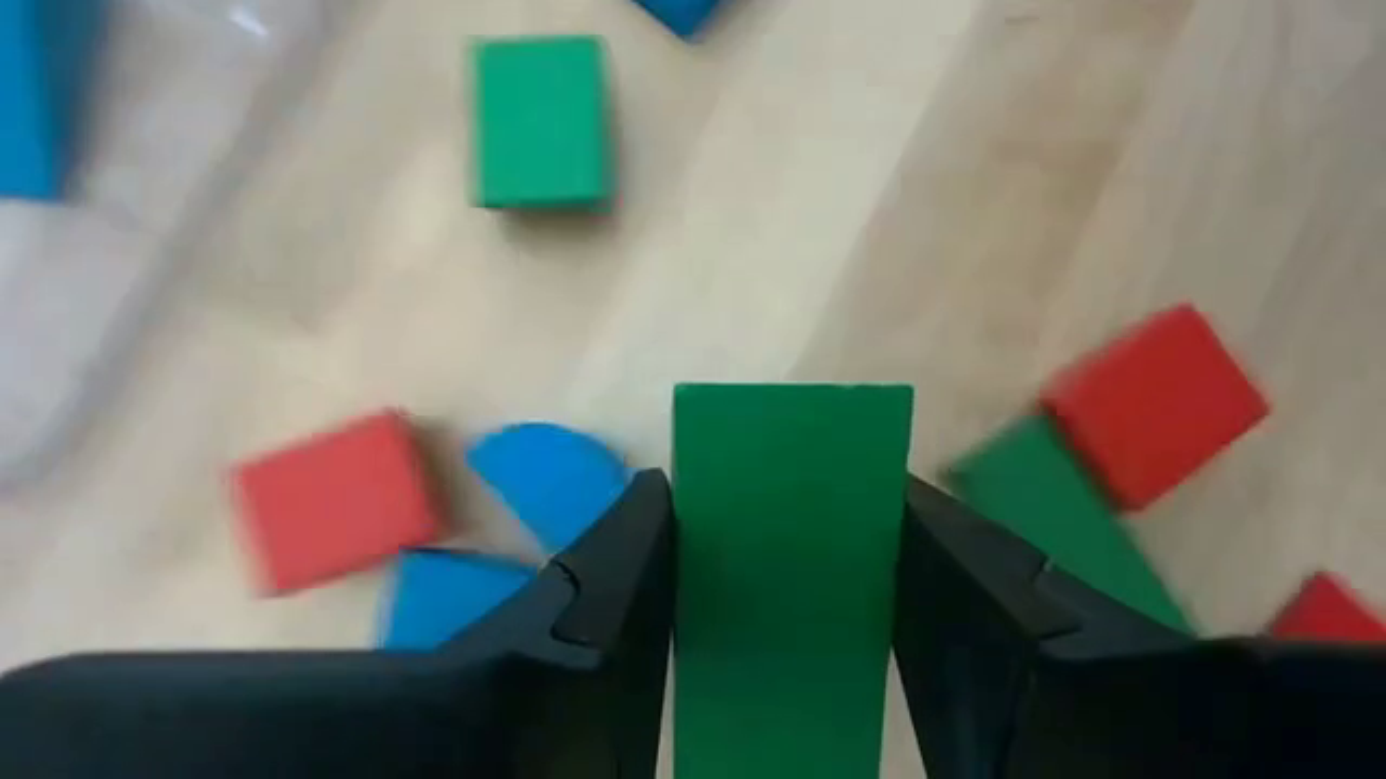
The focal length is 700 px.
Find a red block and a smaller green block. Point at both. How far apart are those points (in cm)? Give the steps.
Red block: pixel (1153, 403), depth ≈ 14.6 cm
Smaller green block: pixel (542, 133), depth ≈ 15.4 cm
Difference in the image plane ≈ 14.3 cm
Depth difference = 15.4 − 14.6 = 0.8 cm
Distance = √(difference in the image plane² + depth difference²) = √(14.3² + 0.8²) = 14.3 cm
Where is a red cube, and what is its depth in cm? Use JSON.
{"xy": [1326, 615], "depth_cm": 15.5}
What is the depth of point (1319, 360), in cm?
16.5
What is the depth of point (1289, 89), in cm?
17.3
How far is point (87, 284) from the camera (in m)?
0.171
